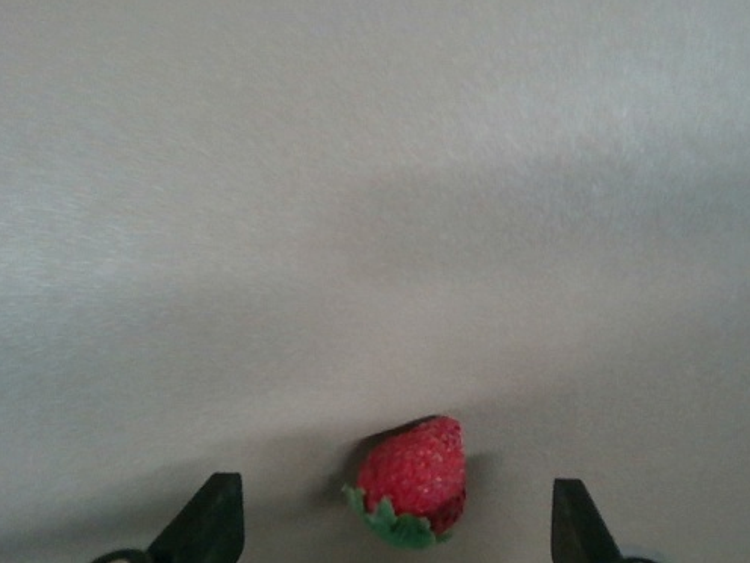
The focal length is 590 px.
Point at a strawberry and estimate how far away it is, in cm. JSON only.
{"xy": [407, 492], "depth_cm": 15.1}
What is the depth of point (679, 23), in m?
0.168
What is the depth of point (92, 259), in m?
0.155
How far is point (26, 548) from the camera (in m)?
0.160
